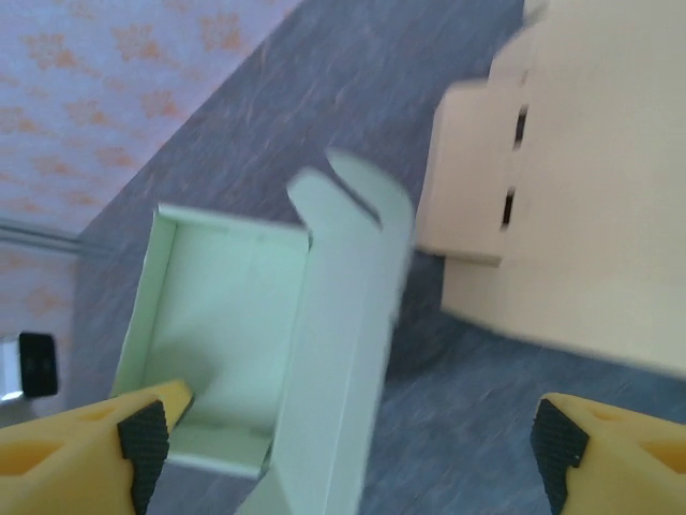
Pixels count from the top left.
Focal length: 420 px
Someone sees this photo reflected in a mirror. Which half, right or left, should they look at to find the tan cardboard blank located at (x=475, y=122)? Left
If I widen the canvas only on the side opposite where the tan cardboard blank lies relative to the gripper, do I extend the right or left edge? Left
